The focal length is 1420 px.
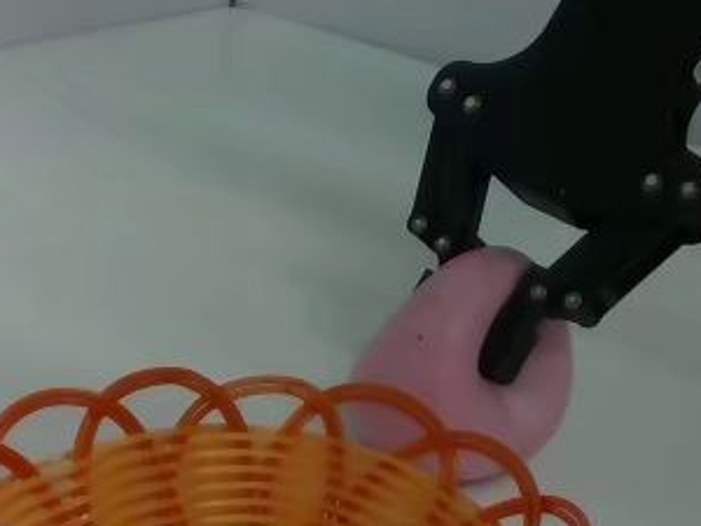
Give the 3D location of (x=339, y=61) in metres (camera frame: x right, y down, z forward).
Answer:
(-0.006, -0.111, 0.795)

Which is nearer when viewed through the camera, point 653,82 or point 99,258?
point 653,82

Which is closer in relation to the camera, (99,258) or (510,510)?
(510,510)

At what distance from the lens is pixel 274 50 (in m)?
0.791

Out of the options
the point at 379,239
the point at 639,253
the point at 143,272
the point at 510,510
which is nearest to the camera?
the point at 510,510

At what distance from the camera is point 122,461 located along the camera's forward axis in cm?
29.7

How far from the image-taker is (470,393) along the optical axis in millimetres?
367

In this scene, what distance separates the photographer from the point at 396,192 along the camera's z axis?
60.8 centimetres

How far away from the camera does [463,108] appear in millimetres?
380

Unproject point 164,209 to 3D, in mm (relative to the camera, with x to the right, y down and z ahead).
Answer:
(-69, -20, 529)

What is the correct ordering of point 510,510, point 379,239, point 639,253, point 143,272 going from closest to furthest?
point 510,510
point 639,253
point 143,272
point 379,239

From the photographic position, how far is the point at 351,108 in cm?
71.4

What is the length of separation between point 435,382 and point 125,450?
0.098 meters

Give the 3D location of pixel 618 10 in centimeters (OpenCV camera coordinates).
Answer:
(6.6, -6.3, 36.5)

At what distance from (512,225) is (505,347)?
241 millimetres

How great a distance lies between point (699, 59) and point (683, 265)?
25.4 cm

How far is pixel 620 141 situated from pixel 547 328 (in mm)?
53

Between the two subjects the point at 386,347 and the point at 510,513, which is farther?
the point at 386,347

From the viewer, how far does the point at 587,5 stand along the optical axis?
368 millimetres

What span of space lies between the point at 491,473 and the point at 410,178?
0.266 metres

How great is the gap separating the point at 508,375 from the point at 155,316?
12.6cm

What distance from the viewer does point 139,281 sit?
1.518 feet

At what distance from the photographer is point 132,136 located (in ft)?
1.966
